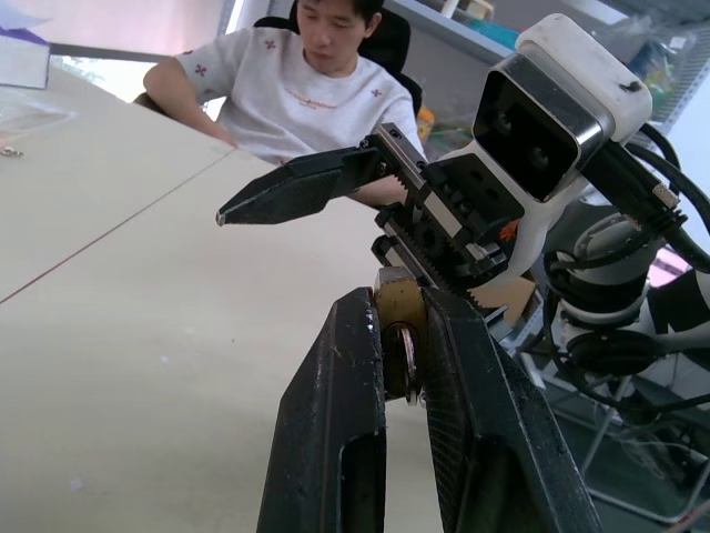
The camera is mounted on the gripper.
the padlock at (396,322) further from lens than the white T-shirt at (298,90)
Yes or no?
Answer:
no
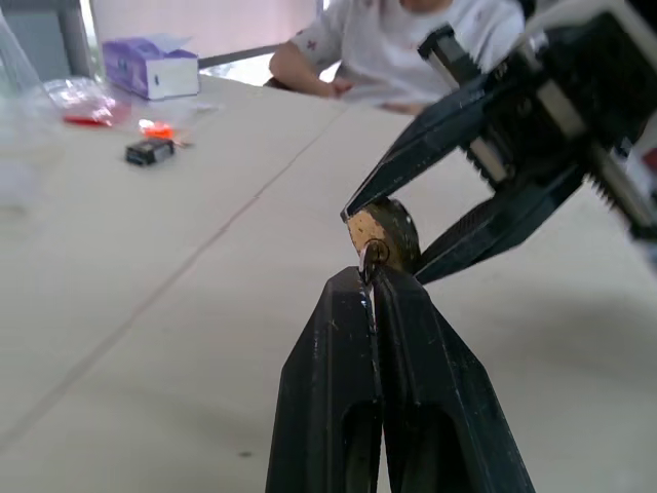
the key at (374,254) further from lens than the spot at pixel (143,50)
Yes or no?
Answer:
no
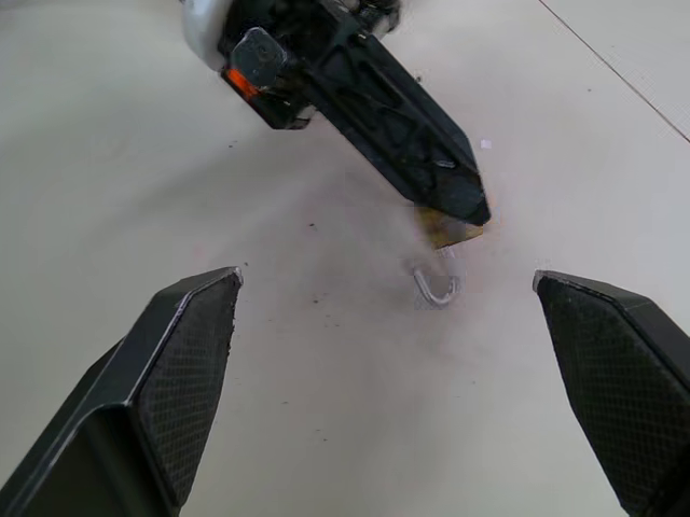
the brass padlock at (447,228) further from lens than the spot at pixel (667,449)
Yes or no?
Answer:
yes
